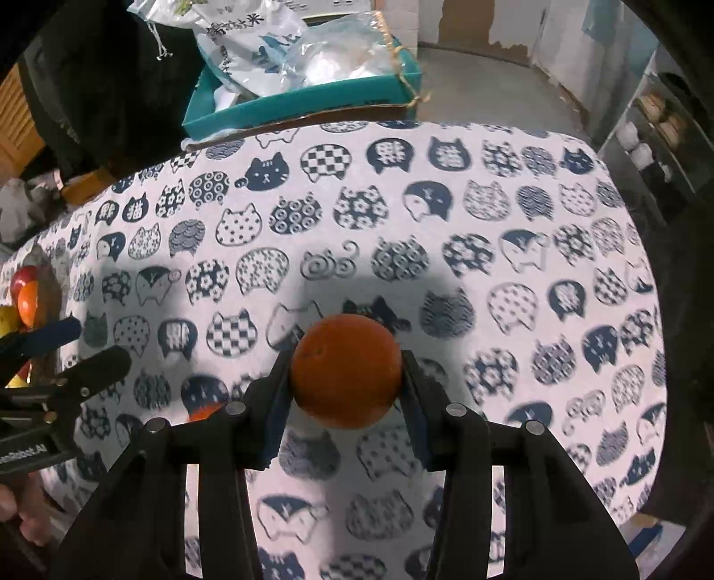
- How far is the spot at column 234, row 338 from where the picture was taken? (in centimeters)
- Roughly 18.3 cm.
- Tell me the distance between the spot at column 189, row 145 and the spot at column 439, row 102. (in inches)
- Roughly 34.2 in.
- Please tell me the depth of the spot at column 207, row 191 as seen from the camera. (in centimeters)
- Roughly 21.1 cm.
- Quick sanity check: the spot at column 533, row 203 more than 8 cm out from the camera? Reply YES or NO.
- YES.
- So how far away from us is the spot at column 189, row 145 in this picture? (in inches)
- Roughly 13.0 in.
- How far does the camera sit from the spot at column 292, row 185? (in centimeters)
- Roughly 20.9 cm.
